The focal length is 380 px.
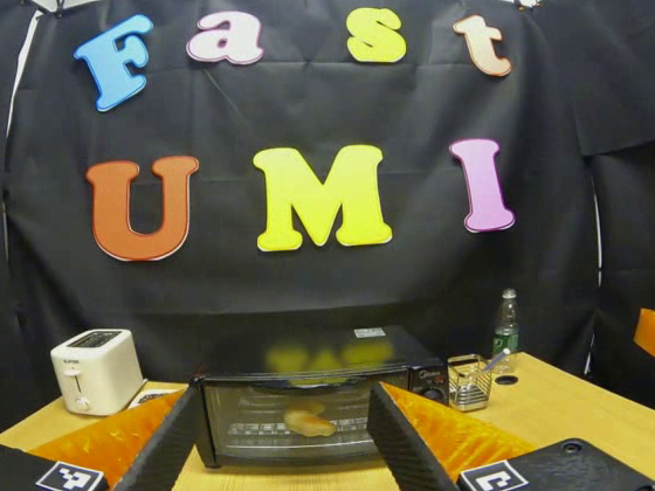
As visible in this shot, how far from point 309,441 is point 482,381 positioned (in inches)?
13.86

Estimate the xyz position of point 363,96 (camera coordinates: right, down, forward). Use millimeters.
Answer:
(103, -450, 926)

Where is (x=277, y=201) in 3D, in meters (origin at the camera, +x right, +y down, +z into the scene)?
(-0.117, -0.118, 0.876)

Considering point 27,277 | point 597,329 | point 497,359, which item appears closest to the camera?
point 497,359

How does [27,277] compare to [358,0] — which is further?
[358,0]

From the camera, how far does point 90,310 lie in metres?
0.799

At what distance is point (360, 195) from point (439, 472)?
84.8 centimetres

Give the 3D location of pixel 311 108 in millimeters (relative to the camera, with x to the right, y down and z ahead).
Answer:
(-35, -403, 908)

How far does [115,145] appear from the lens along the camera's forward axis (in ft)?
2.714

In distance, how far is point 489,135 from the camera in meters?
0.939

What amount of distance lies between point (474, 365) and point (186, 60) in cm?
112.3

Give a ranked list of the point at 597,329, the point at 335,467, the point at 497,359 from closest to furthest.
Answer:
the point at 335,467, the point at 497,359, the point at 597,329

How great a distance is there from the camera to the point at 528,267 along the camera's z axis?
94.5 centimetres

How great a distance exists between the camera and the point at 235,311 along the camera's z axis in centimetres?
85.1

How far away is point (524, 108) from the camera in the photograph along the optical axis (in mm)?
950

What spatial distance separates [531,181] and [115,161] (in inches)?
45.07

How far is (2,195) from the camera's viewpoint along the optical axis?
0.707 m

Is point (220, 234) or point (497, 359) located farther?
point (220, 234)

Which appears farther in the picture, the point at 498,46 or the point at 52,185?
the point at 498,46

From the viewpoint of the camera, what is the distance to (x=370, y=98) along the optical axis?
92.6 centimetres

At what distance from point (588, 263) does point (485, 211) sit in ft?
1.446

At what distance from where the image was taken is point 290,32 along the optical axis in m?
0.908

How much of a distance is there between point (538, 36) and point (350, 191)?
0.986 metres
